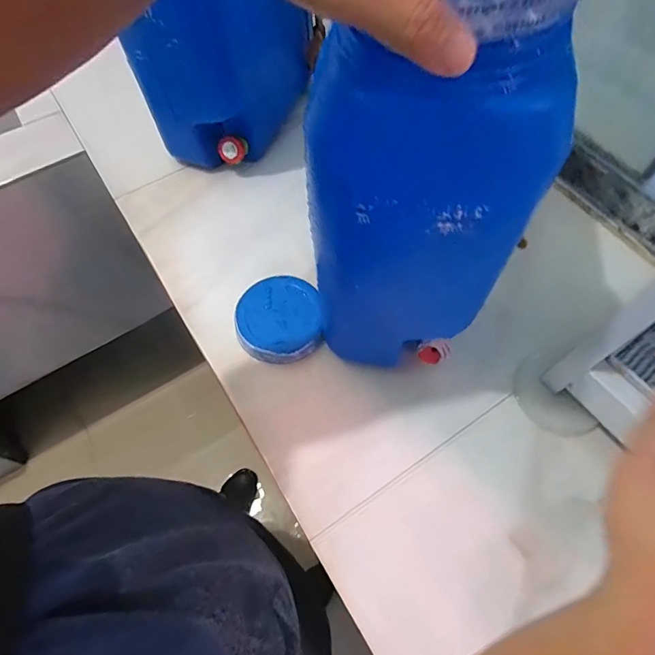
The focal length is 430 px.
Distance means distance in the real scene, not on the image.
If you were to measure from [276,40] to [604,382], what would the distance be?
1.938ft

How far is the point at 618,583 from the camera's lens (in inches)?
9.77

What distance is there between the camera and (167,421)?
4.982 feet

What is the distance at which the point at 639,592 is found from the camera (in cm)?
23.7

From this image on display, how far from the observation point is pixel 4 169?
0.743 metres

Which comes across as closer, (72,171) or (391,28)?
(391,28)

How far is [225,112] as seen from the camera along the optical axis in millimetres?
654

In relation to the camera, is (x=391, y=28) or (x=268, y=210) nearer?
(x=391, y=28)

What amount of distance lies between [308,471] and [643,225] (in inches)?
22.76

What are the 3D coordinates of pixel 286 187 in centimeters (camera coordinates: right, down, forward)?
(-6.4, -22.3, 68.2)

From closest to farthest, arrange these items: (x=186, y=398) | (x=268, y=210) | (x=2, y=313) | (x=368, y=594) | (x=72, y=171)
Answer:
(x=368, y=594)
(x=268, y=210)
(x=72, y=171)
(x=2, y=313)
(x=186, y=398)

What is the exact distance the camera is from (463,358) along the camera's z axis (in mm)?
556

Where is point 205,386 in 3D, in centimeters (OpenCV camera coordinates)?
(-43.0, 20.8, 151.8)

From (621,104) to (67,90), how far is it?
88.0 cm

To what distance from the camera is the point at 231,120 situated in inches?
26.42

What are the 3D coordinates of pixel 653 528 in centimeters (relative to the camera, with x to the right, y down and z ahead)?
(18.8, 11.6, 24.7)

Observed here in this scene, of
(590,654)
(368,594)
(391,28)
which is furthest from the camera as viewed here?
(368,594)

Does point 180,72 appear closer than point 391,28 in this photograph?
No

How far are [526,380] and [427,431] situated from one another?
0.142 m

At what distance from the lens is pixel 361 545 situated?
45.9 cm

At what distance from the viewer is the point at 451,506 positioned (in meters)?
0.475

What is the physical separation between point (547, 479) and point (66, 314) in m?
1.074

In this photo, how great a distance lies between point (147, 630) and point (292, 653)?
6.68 inches
